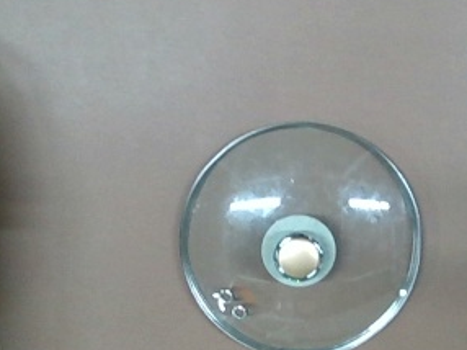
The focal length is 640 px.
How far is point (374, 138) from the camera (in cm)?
62.4
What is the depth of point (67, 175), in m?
0.65
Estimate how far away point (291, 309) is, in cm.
65.0
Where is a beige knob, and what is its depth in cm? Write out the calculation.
Position in the image: (297, 254)
Endpoints: (276, 258), (320, 258)
Size in the image = 320 − 276 = 44 px
Physical size ≈ 4.0 cm
Depth = focal length × physical size ÷ size in the image = 640 × 4.0 ÷ 44 = 58.2 cm
